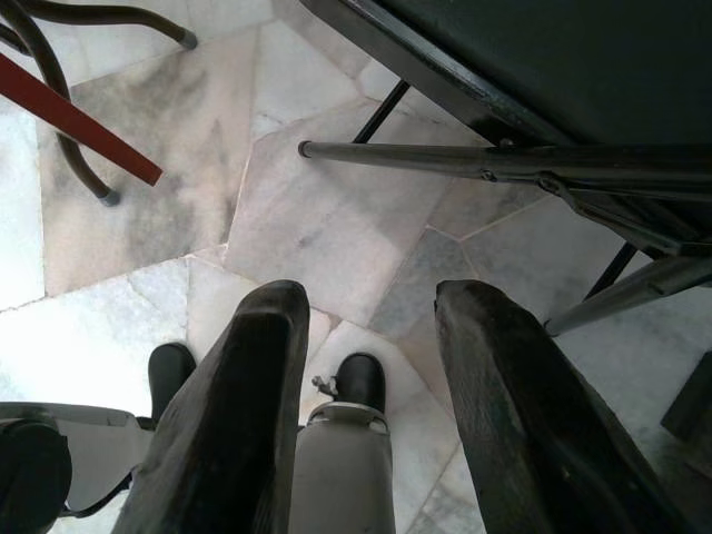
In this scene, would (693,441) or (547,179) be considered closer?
(547,179)

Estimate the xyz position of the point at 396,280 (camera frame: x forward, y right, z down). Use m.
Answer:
(0.653, 0.060, 0.026)

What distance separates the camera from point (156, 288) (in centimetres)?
67.1

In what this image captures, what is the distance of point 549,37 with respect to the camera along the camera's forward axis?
0.234 m

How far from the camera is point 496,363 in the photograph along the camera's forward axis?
66 mm

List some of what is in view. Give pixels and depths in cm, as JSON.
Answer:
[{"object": "marble floor", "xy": [333, 224], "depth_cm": 66.6}]

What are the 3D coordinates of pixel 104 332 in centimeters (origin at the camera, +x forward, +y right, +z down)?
(67.1, -37.8, 10.3)

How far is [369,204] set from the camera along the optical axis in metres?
0.664

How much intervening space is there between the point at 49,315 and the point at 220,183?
0.330m

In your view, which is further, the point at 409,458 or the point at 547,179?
the point at 409,458

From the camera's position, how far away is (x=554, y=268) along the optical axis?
63.6 centimetres

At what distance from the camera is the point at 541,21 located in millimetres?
235

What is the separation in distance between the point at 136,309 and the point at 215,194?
0.688 feet

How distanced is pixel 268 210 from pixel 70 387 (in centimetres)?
39.7

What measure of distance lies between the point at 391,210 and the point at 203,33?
1.348 feet

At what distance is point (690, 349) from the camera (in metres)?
0.619

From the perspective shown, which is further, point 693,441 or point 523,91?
point 693,441

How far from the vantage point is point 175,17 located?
70.9cm
